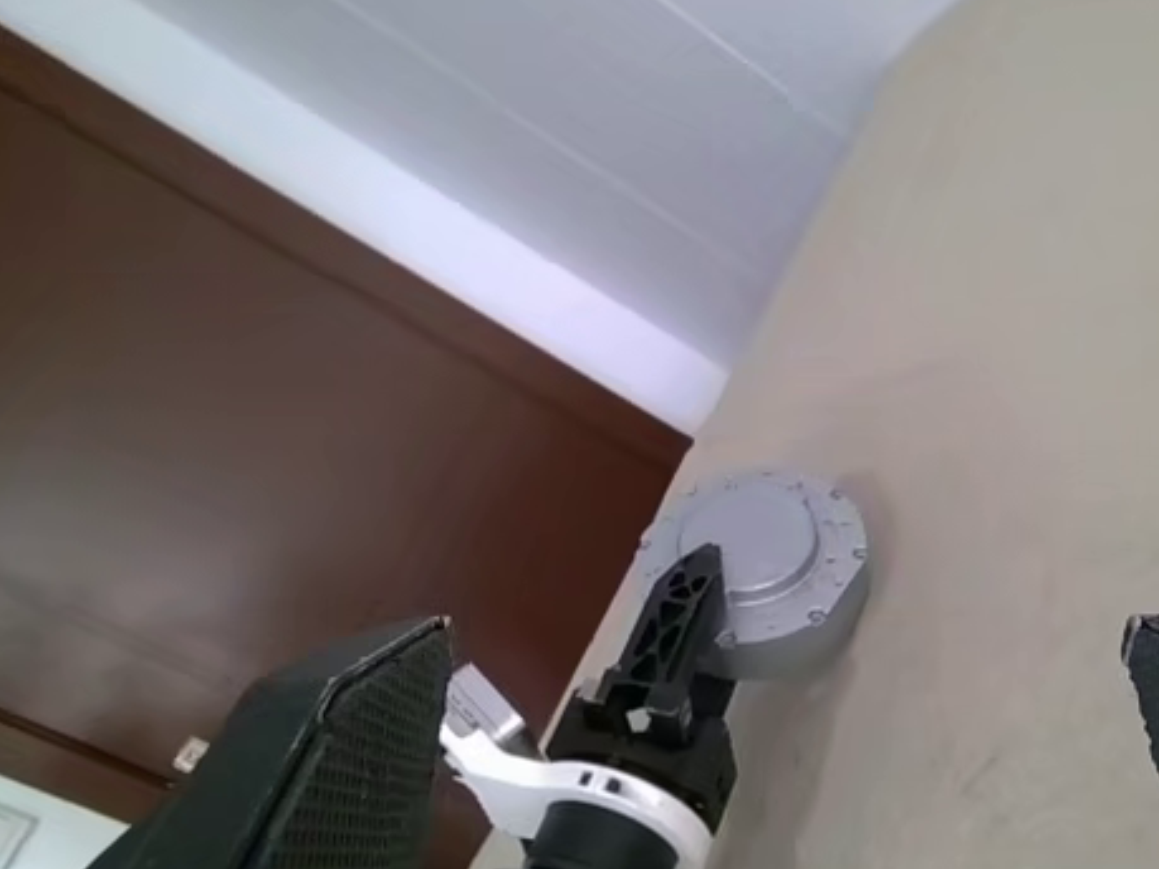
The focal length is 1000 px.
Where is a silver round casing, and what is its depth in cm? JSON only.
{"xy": [789, 529], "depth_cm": 38.3}
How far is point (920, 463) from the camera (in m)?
0.40
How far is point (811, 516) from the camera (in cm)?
38.6
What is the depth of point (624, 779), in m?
0.32
